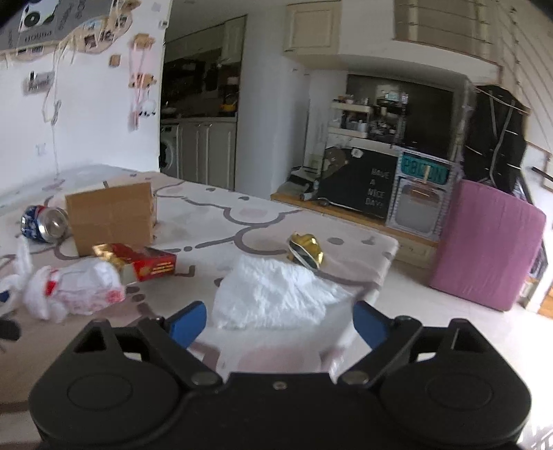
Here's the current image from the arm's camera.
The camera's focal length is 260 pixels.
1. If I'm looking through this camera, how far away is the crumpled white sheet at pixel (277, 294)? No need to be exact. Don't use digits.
Twenty-one centimetres.
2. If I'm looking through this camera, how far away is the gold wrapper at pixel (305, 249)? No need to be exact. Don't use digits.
Thirty-two centimetres.
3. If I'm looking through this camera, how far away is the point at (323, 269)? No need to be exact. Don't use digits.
Thirty-two centimetres.
